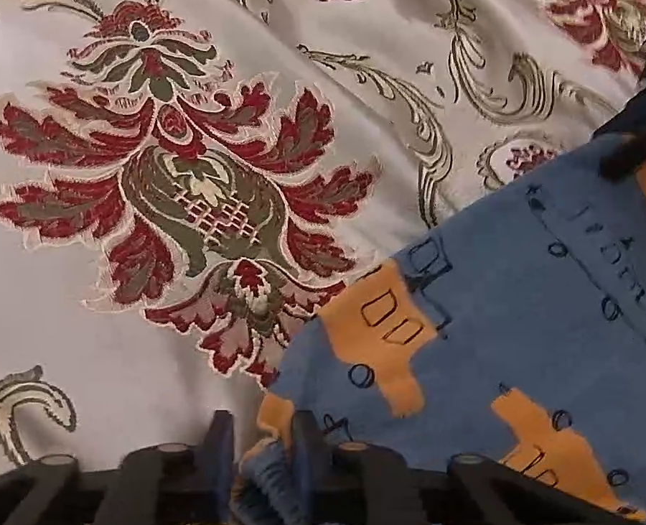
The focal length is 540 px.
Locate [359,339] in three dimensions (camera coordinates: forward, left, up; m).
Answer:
(0.200, -0.014, -0.029)

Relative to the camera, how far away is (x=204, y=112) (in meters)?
0.229

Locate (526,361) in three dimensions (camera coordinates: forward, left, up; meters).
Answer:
(0.210, -0.086, -0.040)

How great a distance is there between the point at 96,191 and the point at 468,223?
162mm

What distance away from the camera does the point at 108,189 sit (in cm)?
18.4

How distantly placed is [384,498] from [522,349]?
152mm

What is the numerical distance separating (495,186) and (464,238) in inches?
1.95

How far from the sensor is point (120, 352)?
0.161 metres

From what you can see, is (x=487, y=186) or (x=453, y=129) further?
(x=453, y=129)

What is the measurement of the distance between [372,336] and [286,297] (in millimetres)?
38

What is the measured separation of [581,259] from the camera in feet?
0.785

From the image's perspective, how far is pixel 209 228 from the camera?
0.669 ft

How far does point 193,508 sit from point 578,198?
247 millimetres

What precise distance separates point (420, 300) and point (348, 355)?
0.144ft

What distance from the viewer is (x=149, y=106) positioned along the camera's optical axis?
214 millimetres

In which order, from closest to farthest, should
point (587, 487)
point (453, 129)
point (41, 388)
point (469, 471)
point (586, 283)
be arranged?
1. point (469, 471)
2. point (41, 388)
3. point (587, 487)
4. point (586, 283)
5. point (453, 129)

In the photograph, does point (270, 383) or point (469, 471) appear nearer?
point (469, 471)

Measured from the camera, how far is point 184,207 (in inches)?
7.90

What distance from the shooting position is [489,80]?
324 mm

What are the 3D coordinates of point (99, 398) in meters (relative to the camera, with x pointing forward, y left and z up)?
(0.148, 0.068, -0.041)

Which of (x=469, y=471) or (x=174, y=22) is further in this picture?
(x=174, y=22)

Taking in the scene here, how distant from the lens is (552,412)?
7.71 inches

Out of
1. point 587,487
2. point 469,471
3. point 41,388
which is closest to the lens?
point 469,471
